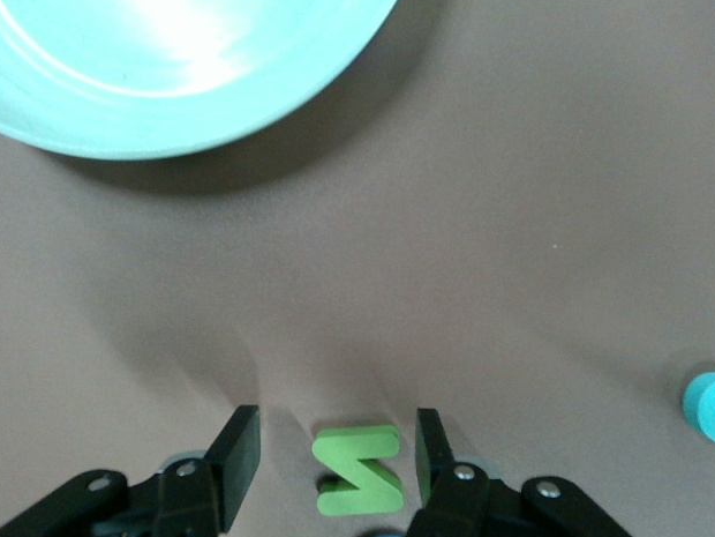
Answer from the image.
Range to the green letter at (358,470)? Approximately 16.2 cm.
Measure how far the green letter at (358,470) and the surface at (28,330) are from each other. Approximately 13.6 cm.
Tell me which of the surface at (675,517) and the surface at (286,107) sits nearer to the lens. The surface at (286,107).
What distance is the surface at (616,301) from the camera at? Approximately 16.3 cm.
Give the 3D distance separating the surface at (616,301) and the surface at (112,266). Approximately 18.9 cm.
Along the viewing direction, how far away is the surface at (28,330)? Approximately 17.2 cm.
